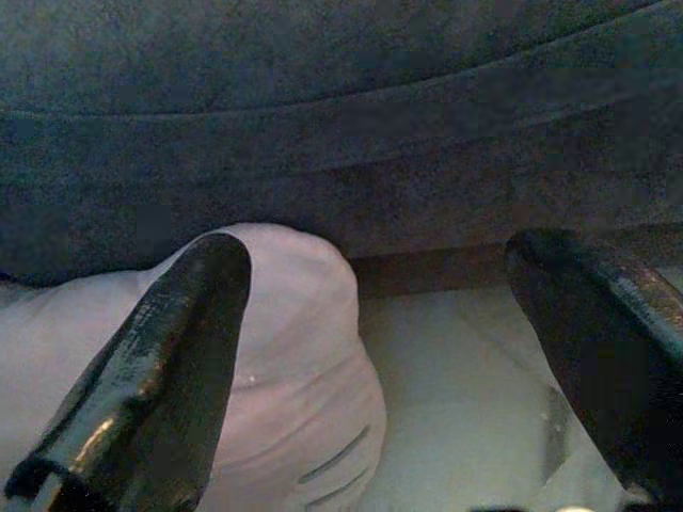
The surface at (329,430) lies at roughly 31.1 cm from the camera.
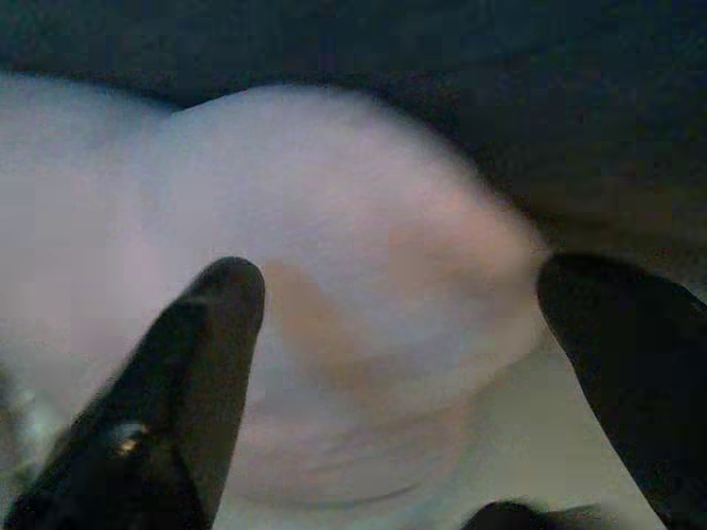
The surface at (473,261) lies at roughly 11.3 cm from the camera.
